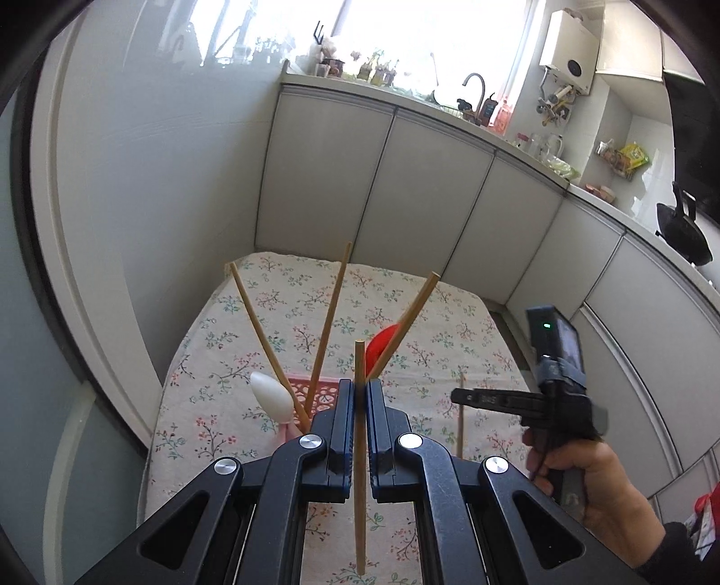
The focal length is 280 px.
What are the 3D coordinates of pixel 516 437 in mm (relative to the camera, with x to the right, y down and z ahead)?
(259, 203, 382)

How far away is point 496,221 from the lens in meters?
1.00

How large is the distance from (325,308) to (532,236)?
1.04 m

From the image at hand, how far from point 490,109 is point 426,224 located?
0.92 meters

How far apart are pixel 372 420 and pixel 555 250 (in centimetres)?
124.9

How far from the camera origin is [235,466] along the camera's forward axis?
66 mm

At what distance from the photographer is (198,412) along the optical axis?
281 mm

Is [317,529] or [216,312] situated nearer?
[317,529]

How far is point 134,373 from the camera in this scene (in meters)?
0.20

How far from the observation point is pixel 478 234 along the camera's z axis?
104.6 centimetres

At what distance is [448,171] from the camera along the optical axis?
0.89 m

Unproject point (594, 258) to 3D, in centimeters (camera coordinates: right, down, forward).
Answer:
(86.8, -21.7, 74.7)

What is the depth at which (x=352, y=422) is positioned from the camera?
9.5cm

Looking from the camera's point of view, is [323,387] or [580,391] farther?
[323,387]

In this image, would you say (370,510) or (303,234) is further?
(303,234)

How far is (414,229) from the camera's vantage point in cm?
103.9

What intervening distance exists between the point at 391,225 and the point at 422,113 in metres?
0.45

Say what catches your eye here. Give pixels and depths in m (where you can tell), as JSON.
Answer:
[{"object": "red spoon", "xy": [383, 347], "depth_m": 0.245}, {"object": "white spoon", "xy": [270, 396], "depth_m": 0.200}, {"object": "wooden chopstick", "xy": [359, 450]}, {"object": "pink perforated basket", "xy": [321, 395], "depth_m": 0.273}]
